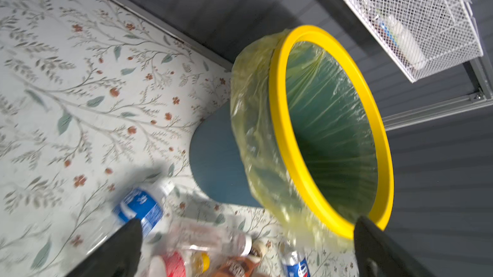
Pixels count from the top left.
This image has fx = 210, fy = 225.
Prompt: Tell me how far the end effector's fingertips are from the red label. (Unit: m) Tell me briefly.
Response: Distance from the fingertips to the red label: 0.321 m.

